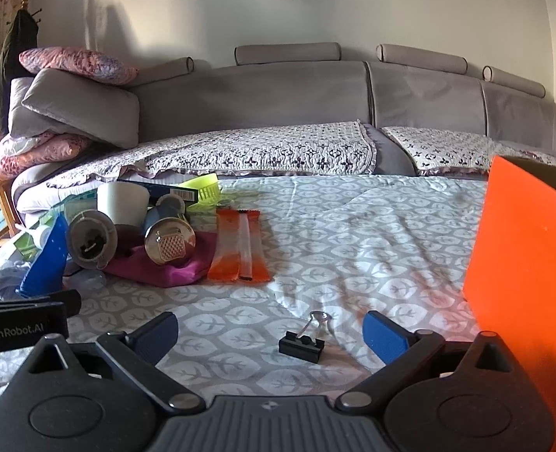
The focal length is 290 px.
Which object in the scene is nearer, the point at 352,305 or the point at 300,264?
the point at 352,305

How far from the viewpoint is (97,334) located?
130mm

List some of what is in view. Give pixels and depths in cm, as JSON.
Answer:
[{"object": "black binder clip", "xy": [301, 345], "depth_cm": 11.6}]

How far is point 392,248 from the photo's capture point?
0.599ft

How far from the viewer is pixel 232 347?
123 mm

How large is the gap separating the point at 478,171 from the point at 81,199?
2.451 ft

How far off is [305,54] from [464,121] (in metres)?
0.71

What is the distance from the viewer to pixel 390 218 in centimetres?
22.7

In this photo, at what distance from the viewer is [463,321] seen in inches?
4.73

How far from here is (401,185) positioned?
0.964 feet

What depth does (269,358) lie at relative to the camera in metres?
0.12

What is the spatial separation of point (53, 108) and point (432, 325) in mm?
1078

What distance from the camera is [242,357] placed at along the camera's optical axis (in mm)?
117

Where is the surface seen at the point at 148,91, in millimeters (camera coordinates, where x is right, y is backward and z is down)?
(-541, -1047, -578)

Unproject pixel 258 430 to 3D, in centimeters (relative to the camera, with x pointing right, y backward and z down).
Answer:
(-0.3, -4.4, 3.8)

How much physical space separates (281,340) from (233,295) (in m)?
0.05

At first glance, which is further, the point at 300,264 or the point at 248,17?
the point at 248,17

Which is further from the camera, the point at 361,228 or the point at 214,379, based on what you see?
the point at 361,228
